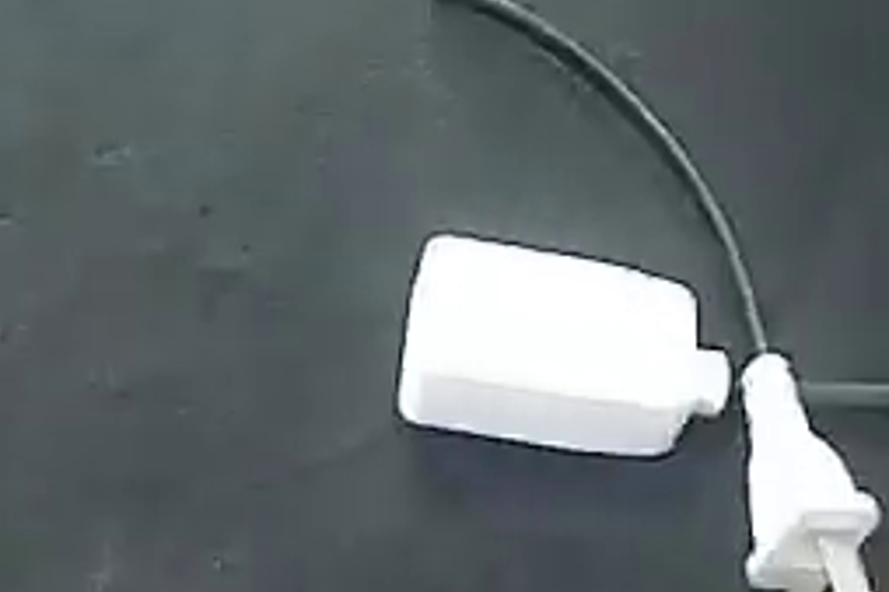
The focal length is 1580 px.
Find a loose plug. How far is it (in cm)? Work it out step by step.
Pixel: (806, 541)
Endpoints: (745, 507), (875, 504)
Size in the image = sqrt((875 - 745)**2 + (507 - 504)**2) = 130 px
Actual size ~ 2.1 cm
Distance = focal length * actual size / size in the image = 1580 * 2.1 / 130 = 25.5 cm
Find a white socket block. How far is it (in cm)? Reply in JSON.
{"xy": [554, 352], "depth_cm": 26.7}
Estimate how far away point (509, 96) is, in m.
0.33
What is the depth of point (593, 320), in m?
0.27
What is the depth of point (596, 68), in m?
0.33
